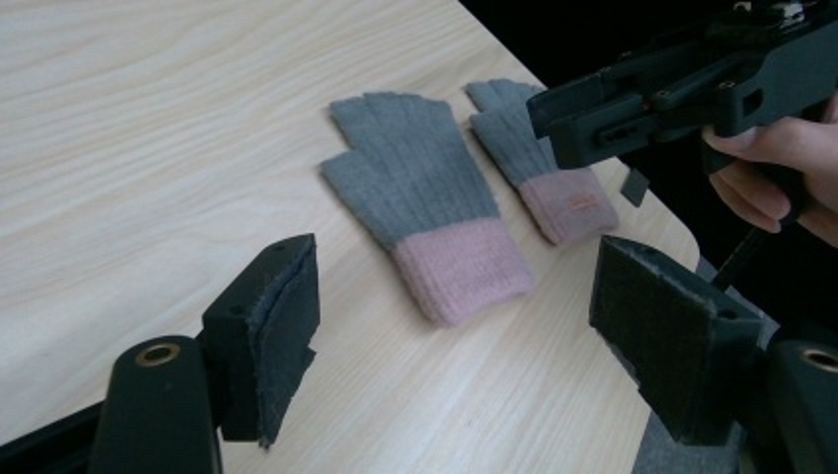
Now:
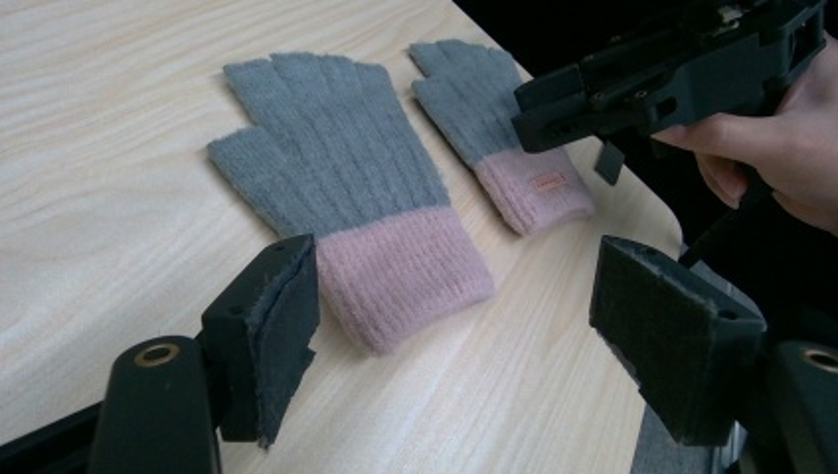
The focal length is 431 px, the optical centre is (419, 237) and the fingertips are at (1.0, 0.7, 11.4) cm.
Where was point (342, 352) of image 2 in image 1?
[418, 324]
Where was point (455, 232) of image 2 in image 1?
[504, 238]
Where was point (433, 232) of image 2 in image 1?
[487, 237]
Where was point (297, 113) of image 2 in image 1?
[384, 140]
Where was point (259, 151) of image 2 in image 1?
[358, 169]
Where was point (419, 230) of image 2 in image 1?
[477, 235]
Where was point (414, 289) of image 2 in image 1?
[473, 279]
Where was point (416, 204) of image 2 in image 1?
[473, 215]
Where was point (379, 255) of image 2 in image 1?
[447, 253]
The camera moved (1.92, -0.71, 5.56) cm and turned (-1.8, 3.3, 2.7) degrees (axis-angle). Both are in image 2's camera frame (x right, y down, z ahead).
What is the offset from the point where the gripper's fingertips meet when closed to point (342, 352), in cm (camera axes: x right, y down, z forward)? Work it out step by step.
Same point in image 1: (418, 324)
Lens distortion: small
With the camera's turn undone = (418, 324) rotated by (1.8, -3.3, -2.7) degrees = (397, 311)
Parallax in x = 397 - 342 = 55 px
Pixels from centre = 397 - 419 = -22 px
Depth = (focal length × move right - pixels from centre × move ahead) / parallax = (431 × 1.92 - (-22) × 5.56) / 55 = (827.52 - (-122.32)) / 55 = 949.84 / 55 = 17.3 cm
Right of the camera = (x - centre x) × depth / focal length = (342 - 419) × 17.3 / 431 = -3.1 cm
Down from the camera = (y - centre y) × depth / focal length = (352 - 237) × 17.3 / 431 = 4.6 cm
Offset = (right, down, depth) - fingertips = (-3.1, 4.6, 17.3) - (1.0, 0.7, 11.4) = (-4.1, 3.9, 5.9) cm
Between the fingers? no
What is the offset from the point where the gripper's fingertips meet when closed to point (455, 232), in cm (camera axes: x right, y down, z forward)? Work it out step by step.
Same point in image 1: (504, 238)
Lens distortion: small
With the camera's turn undone = (504, 238) rotated by (1.8, -3.3, -2.7) degrees = (478, 221)
Parallax in x = 478 - 455 = 23 px
Pixels from centre = 478 - 419 = 59 px
Depth = (focal length × move right - pixels from centre × move ahead) / parallax = (431 × 1.92 - 59 × 5.56) / 23 = (827.52 - 328.04) / 23 = 499.48 / 23 = 21.7 cm
Right of the camera = (x - centre x) × depth / focal length = (455 - 419) × 21.7 / 431 = 1.8 cm
Down from the camera = (y - centre y) × depth / focal length = (232 - 237) × 21.7 / 431 = -0.3 cm
Offset = (right, down, depth) - fingertips = (1.8, -0.3, 21.7) - (1.0, 0.7, 11.4) = (0.8, -1.0, 10.3) cm
Between the fingers? no
